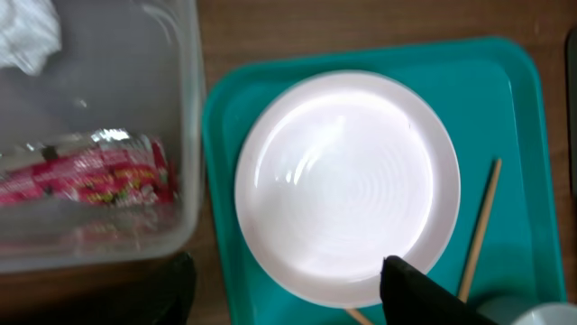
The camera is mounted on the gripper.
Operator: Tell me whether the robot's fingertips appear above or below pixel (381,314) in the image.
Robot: Above.
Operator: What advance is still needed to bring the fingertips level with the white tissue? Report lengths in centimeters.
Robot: About 15.8 cm.
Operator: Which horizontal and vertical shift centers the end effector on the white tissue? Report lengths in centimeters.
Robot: Left: 18.8 cm, up: 6.5 cm.
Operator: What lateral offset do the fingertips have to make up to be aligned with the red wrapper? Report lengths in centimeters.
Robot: Left: 13.4 cm.
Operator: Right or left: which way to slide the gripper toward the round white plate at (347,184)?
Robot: Right.
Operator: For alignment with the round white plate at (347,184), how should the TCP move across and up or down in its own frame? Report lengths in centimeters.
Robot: Right: 5.0 cm, down: 5.4 cm.
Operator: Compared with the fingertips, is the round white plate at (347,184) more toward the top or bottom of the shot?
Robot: Top.
